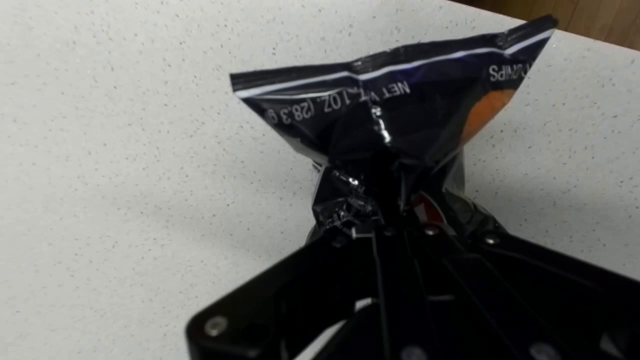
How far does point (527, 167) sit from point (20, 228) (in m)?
0.543

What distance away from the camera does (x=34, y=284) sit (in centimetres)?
43.3

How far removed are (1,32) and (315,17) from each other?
0.301m

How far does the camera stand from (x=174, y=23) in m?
0.332

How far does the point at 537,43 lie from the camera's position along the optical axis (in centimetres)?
12.9

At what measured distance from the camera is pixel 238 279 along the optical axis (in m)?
0.409

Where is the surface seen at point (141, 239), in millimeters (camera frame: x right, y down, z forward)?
(-201, 70, 403)

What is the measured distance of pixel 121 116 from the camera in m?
0.363

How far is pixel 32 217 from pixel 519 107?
518mm

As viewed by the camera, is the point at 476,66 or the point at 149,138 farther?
the point at 149,138

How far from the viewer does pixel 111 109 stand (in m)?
0.362

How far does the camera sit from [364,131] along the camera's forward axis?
0.426 feet

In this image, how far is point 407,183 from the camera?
136 millimetres

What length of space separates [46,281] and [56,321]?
55mm

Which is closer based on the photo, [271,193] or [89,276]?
[271,193]

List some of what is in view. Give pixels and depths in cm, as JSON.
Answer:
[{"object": "packet", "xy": [400, 115], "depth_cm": 12.8}]

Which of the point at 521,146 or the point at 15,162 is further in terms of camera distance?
the point at 15,162

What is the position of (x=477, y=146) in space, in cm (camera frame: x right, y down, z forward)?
(14.5, -2.7, 34.3)
